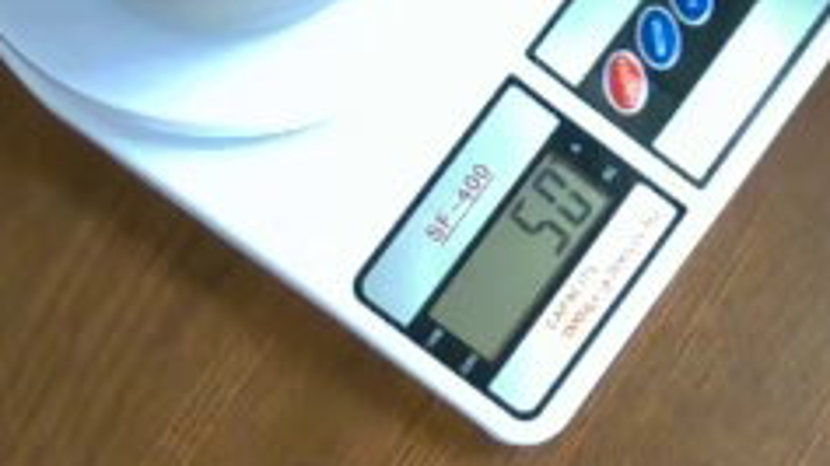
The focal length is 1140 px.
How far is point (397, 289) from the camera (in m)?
0.279
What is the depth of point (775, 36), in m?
0.290
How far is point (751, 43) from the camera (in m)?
0.289
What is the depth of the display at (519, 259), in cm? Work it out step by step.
True size ~ 5.2 cm
Edges: (458, 339), (584, 175)
Size in pixels = sqrt((584 - 458)**2 + (339 - 175)**2) = 207 px
Distance = focal length * true size / size in pixels = 1140 * 5.2 / 207 = 28.6 cm
